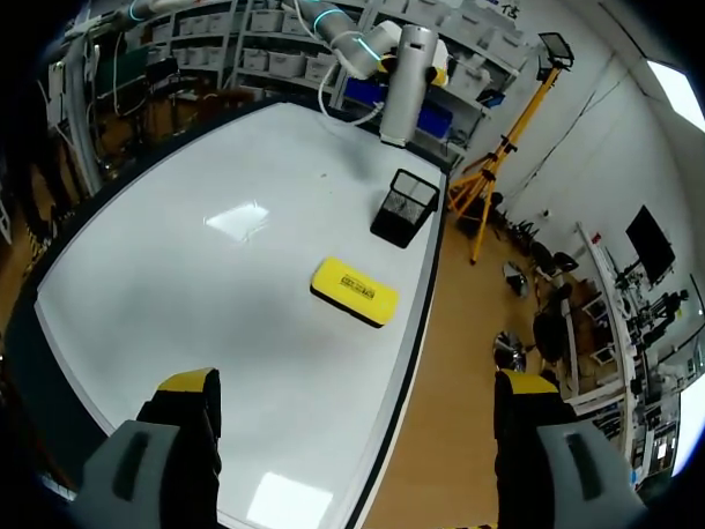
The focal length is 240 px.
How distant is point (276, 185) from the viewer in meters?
0.414

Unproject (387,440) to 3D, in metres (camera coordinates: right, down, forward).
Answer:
(0.041, 0.207, 0.231)

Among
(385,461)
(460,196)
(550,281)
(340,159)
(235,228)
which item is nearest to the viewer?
(385,461)

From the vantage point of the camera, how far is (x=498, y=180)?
2.089m

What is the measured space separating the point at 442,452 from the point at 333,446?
1.087 m

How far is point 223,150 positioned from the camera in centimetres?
43.6

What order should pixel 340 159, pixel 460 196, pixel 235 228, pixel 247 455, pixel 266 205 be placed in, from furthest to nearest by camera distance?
1. pixel 460 196
2. pixel 340 159
3. pixel 266 205
4. pixel 235 228
5. pixel 247 455

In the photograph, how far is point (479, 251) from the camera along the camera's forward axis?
1852 millimetres

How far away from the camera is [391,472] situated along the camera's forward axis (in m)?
0.777

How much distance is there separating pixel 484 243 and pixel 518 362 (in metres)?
1.100

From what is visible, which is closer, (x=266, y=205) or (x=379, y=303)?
(x=379, y=303)

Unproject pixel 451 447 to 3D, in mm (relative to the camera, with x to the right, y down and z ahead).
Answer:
(495, 923, 898)

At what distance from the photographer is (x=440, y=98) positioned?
68.67 inches

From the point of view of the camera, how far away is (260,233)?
0.343 metres

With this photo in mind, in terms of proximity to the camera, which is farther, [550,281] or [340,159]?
[550,281]

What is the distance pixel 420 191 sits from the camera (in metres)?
0.392

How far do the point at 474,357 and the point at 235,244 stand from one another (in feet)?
4.644

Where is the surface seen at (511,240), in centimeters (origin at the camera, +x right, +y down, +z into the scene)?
(168.4, -25.9, 218.8)

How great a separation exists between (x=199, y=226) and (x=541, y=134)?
8.700 feet

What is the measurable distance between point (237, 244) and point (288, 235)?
0.257 ft

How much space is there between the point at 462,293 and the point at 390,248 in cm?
131.8

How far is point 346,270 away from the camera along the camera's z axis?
1.050 ft
